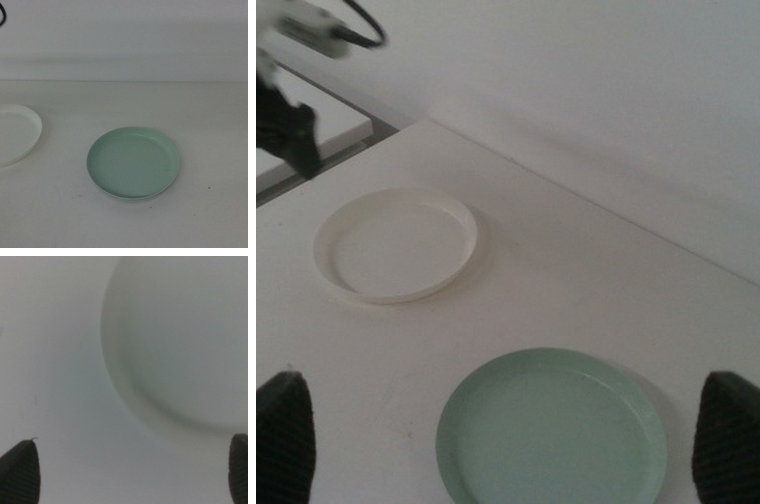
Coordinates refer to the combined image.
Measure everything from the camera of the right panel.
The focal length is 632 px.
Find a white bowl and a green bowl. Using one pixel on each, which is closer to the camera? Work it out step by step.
White bowl: at (396, 245), depth ≈ 71.5 cm
Green bowl: at (553, 429), depth ≈ 53.6 cm
Depths: 53.6 < 71.5
Closer: green bowl
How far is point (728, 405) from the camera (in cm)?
10.5
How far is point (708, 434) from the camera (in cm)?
11.3
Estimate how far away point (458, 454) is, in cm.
52.4
